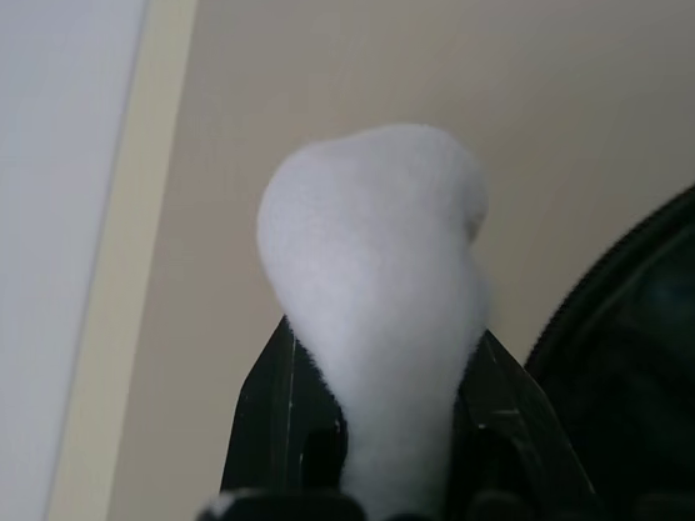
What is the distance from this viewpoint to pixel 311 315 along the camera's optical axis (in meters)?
0.061

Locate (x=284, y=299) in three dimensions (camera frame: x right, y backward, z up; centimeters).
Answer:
(-0.8, -6.5, -0.5)

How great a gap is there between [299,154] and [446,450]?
0.151 ft

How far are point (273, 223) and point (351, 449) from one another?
0.031 meters

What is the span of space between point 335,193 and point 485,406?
0.101 feet

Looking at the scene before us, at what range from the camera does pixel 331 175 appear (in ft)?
0.208

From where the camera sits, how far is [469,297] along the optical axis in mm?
64

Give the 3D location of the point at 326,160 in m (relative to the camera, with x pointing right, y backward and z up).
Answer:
(-0.003, -0.070, 0.014)

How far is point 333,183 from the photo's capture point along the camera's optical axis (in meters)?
0.062

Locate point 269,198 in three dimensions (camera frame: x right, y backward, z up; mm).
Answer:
(-12, -74, 9)

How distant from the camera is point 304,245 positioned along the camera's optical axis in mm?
60

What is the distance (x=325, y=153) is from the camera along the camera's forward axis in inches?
2.89

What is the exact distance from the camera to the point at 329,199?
61 mm

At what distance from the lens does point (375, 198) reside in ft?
0.198

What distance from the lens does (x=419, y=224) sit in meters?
0.060

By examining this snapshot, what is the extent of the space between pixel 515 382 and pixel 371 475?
0.81 inches
